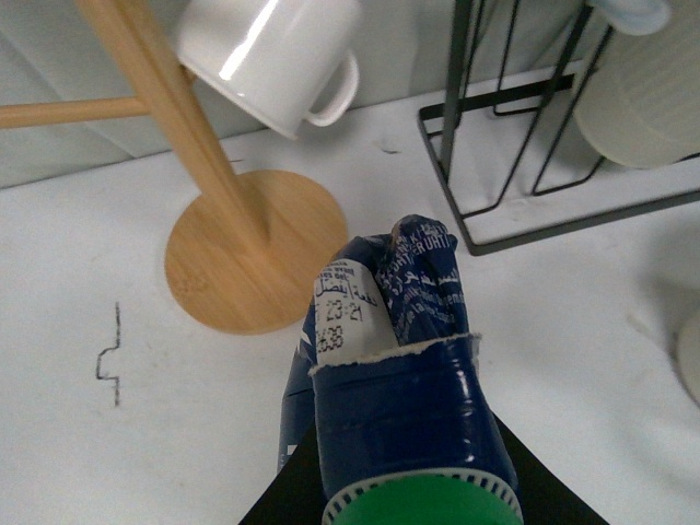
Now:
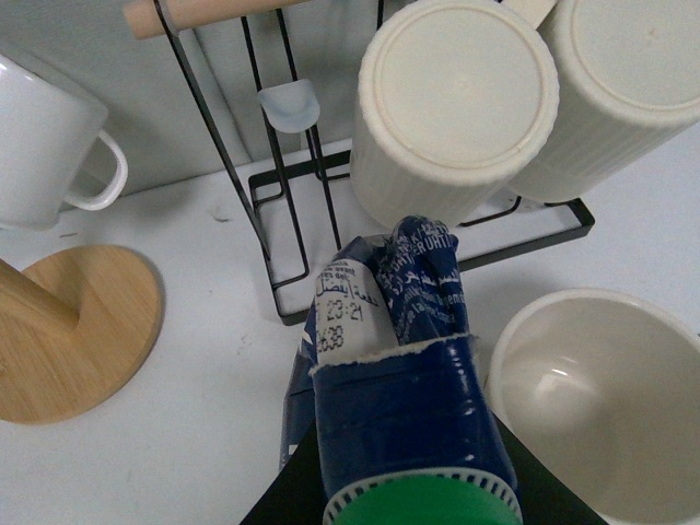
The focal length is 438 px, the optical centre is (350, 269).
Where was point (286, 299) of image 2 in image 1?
[471, 230]
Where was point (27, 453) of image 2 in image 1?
[236, 359]
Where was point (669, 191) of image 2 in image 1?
out of view
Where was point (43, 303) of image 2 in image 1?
[254, 219]
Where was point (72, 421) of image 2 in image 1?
[273, 334]
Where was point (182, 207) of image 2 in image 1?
[347, 138]
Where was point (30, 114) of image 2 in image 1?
[323, 17]
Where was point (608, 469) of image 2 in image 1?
out of view
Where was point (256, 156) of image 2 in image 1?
[421, 90]
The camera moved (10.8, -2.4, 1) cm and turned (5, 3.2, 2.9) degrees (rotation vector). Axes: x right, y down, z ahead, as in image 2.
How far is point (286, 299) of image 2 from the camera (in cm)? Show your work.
Match in image 1: (471, 230)
Lens distortion: small
Without the rotation = (471, 230) rotated by (-5, -3.2, -2.9) degrees = (443, 263)
Parallax in x = 443 - 286 = 157 px
Pixels from centre = 443 - 350 = 93 px
Depth = (focal length × move right - pixels from centre × move ahead) / parallax = (438 × 10.8 - 93 × 1) / 157 = (4730.4 - 93) / 157 = 4637.4 / 157 = 29.5 cm
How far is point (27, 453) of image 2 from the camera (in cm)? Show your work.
Match in image 1: (236, 359)
Lens distortion: small
Without the rotation = (236, 359) rotated by (-5, -3.2, -2.9) degrees = (212, 408)
Parallax in x = 212 - 27 = 185 px
Pixels from centre = 212 - 350 = -138 px
Depth = (focal length × move right - pixels from centre × move ahead) / parallax = (438 × 10.8 - (-138) × 1) / 185 = (4730.4 - (-138)) / 185 = 4868.4 / 185 = 26.3 cm
